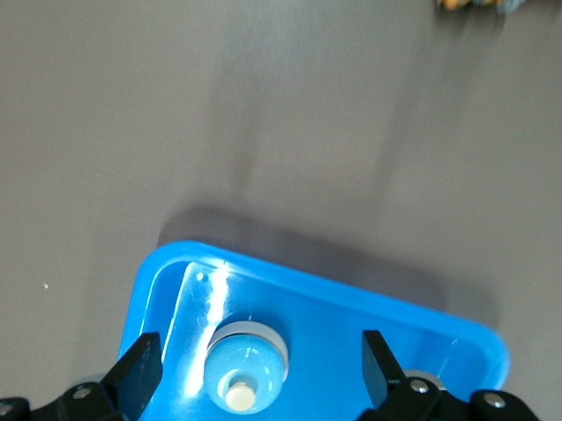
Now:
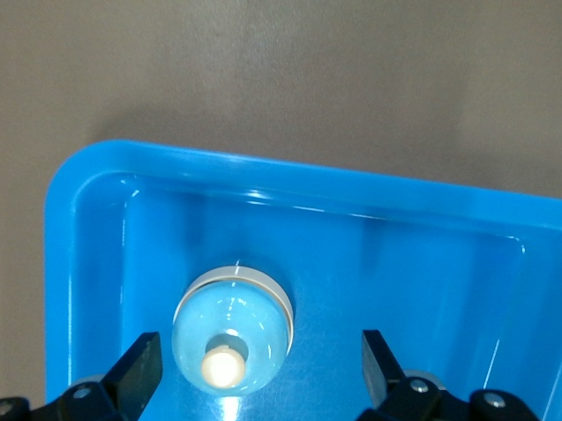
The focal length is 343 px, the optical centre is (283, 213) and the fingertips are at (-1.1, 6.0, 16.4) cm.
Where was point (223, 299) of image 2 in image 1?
[242, 348]
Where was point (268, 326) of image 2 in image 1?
[271, 368]
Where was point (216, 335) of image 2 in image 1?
[237, 375]
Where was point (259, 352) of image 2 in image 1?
[264, 387]
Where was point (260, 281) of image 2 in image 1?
[267, 335]
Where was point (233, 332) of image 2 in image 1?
[248, 373]
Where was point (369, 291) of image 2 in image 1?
[342, 348]
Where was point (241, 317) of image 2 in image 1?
[254, 362]
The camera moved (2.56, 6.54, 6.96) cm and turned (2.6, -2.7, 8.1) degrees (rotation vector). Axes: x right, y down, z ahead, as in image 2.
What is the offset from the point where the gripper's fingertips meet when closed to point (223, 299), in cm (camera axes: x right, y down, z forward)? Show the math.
In image 1: (242, 348)
Lens distortion: small
With the camera's turn undone = (242, 348) rotated by (-2.6, 2.7, -8.1) degrees = (278, 369)
Disparity in y = 369 − 299 = 70 px
Pixels from centre = 369 − 213 = 156 px
Depth = (focal length × move down − pixels from centre × move ahead) / disparity = (343 × 6.54 − 156 × 6.96) / 70 = (2243.22 − 1085.76) / 70 = 1157.46 / 70 = 16.5 cm
Right of the camera = (x − centre x) × depth / focal length = (223 − 283) × 16.5 / 343 = -2.9 cm
Down from the camera = (y − centre y) × depth / focal length = (299 − 213) × 16.5 / 343 = 4.1 cm
From the fingertips = (right, down, depth) − fingertips = (-2.9, 4.1, 16.5) − (-1.1, 6.0, 16.4) = (-1.8, -1.9, 0.1) cm
Between the fingers? no
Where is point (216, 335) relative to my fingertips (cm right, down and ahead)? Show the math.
In image 1: (237, 375)
Lens distortion: small
With the camera's turn undone = (237, 375) rotated by (-2.6, 2.7, -8.1) degrees = (277, 398)
Disparity in y = 398 − 335 = 63 px
Pixels from centre = 398 − 213 = 185 px
Depth = (focal length × move down − pixels from centre × move ahead) / disparity = (343 × 6.54 − 185 × 6.96) / 63 = (2243.22 − 1287.6) / 63 = 955.62 / 63 = 15.2 cm
Right of the camera = (x − centre x) × depth / focal length = (216 − 283) × 15.2 / 343 = -3.0 cm
Down from the camera = (y − centre y) × depth / focal length = (335 − 213) × 15.2 / 343 = 5.4 cm
From the fingertips = (right, down, depth) − fingertips = (-3.0, 5.4, 15.2) − (-1.1, 6.0, 16.4) = (-1.9, -0.6, -1.2) cm
Between the fingers? yes
